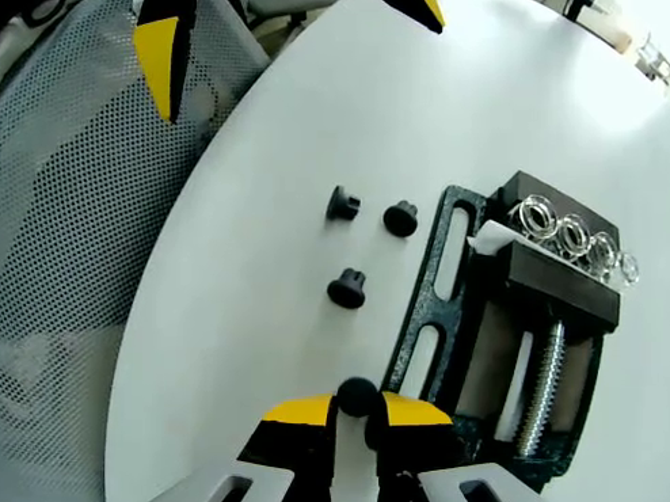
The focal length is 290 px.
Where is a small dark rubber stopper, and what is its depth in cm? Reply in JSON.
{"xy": [345, 292], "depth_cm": 13.5}
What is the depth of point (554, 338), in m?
0.102
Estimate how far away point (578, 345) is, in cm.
10.8
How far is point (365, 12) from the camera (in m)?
0.246
